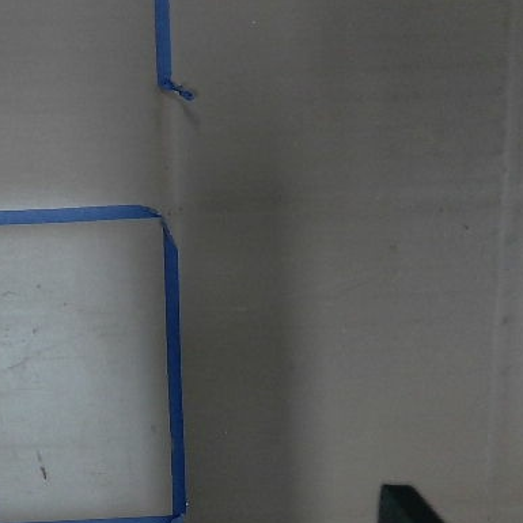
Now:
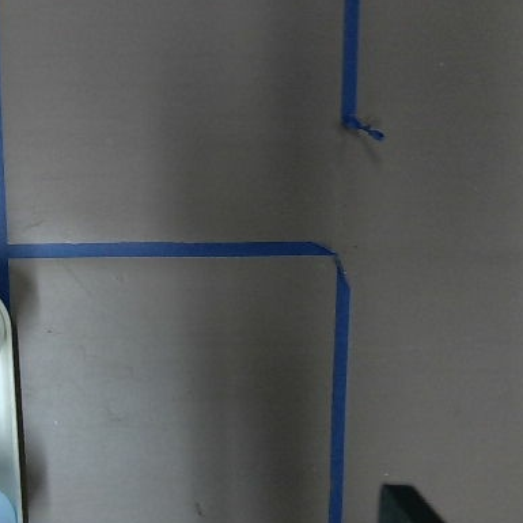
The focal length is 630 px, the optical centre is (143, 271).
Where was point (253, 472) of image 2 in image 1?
[95, 434]
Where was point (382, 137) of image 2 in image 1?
[196, 98]
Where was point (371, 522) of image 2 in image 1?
[215, 480]
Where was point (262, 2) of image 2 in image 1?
out of view
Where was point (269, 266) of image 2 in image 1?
[96, 231]
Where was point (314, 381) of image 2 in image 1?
[148, 342]
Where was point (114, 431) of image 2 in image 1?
out of view
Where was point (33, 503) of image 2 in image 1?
out of view
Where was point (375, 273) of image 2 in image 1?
[200, 234]
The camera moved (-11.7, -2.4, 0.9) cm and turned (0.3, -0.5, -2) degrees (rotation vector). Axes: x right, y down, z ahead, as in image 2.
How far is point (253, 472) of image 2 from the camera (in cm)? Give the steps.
Same point in image 1: (95, 434)
Lens distortion: small
Without the rotation = (95, 434) rotated by (-0.3, 0.5, 2) degrees = (95, 436)
Disparity in x = 95 - 253 = -158 px
Pixels from centre = 95 - 143 = -48 px
Depth = (focal length · move right - pixels from centre · move ahead) / disparity = (630 · (-11.7) - (-48) · 0.9) / (-158) = (-7371 - (-43.2)) / (-158) = -7327.8 / (-158) = 46.4 cm
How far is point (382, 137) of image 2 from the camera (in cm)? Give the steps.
Same point in image 1: (196, 98)
Lens distortion: small
Without the rotation = (196, 98) rotated by (-0.3, 0.5, 2) degrees = (207, 103)
Disparity in x = 207 - 382 = -175 px
Pixels from centre = 207 - 143 = 64 px
Depth = (focal length · move right - pixels from centre · move ahead) / disparity = (630 · (-11.7) - 64 · 0.9) / (-175) = (-7371 - 57.6) / (-175) = -7428.6 / (-175) = 42.4 cm
